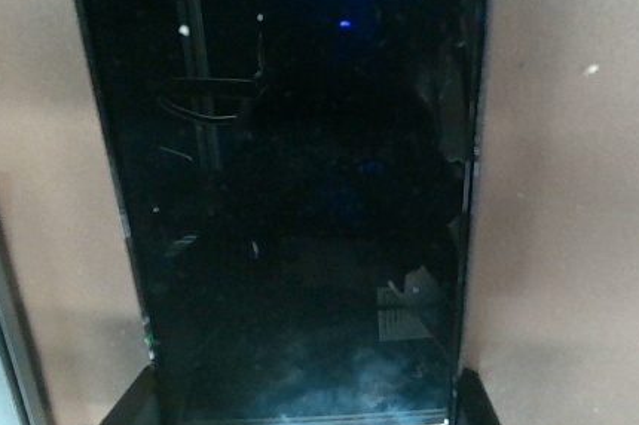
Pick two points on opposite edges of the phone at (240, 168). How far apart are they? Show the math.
Physical size ≈ 6.8 cm
Edges: (112, 168), (477, 168)
Size in the image = 477 - 112 = 365 px
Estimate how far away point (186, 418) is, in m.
0.132
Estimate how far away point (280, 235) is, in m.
0.111
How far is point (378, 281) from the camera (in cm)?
11.6
